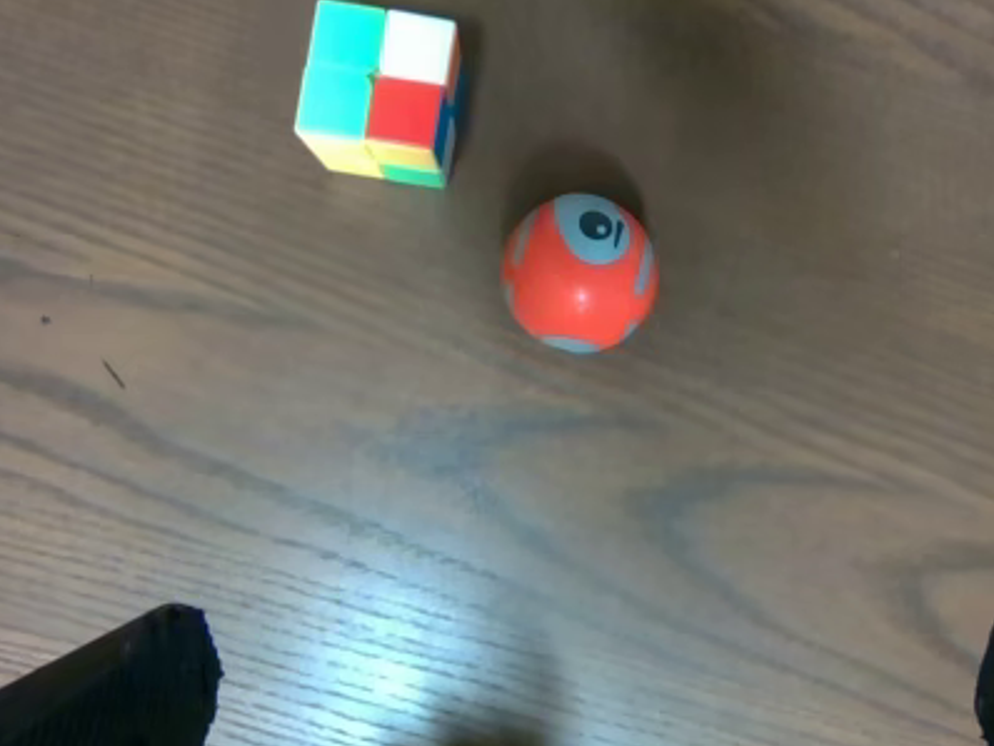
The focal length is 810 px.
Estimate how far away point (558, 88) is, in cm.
34.2
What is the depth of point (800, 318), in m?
0.346
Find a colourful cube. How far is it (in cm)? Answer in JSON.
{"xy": [375, 111], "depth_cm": 28.5}
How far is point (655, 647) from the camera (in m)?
0.335
